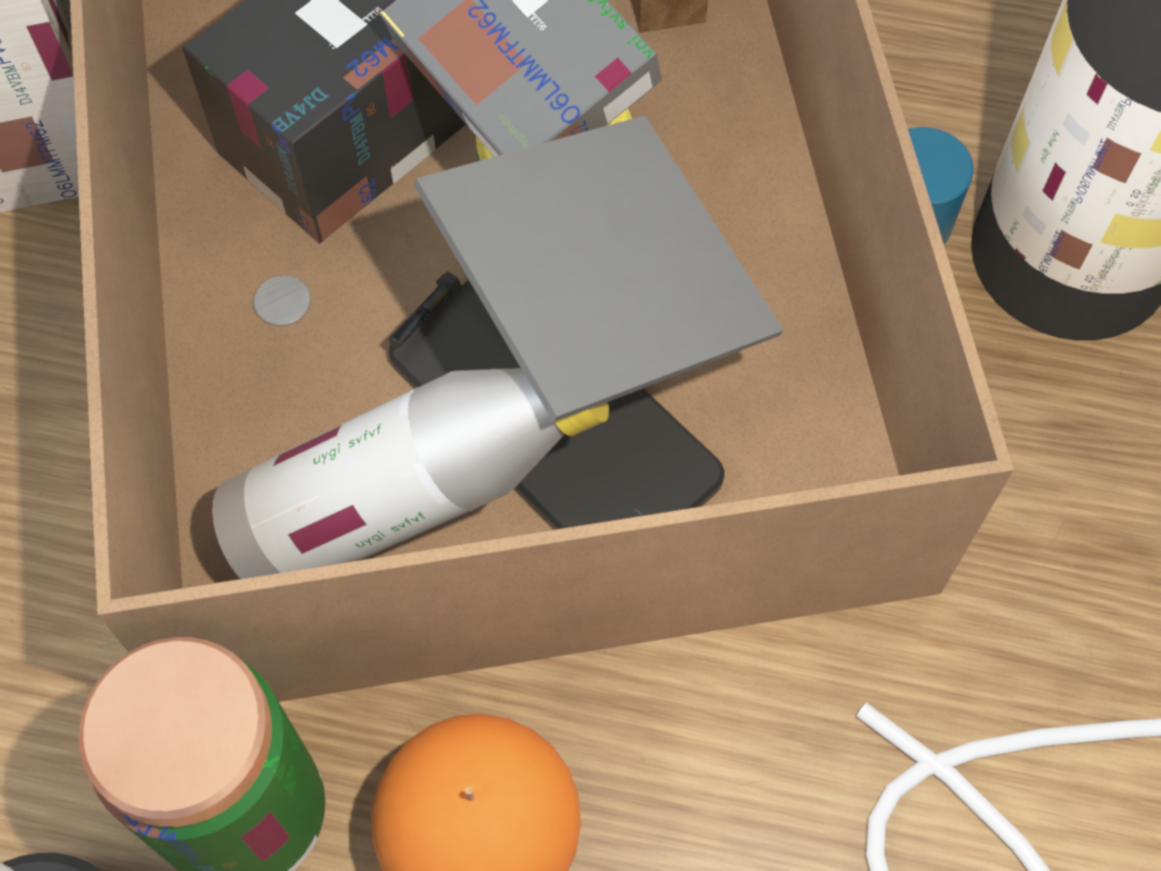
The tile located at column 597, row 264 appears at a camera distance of 23.1in.
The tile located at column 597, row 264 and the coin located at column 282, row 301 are 6.8in apart.
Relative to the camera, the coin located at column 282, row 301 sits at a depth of 27.4in.
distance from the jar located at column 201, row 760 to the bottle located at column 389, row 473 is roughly 5.1in
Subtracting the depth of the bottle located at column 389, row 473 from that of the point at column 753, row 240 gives 5.2in.
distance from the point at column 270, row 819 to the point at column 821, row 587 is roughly 8.6in
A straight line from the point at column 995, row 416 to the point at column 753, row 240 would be 7.7in long.
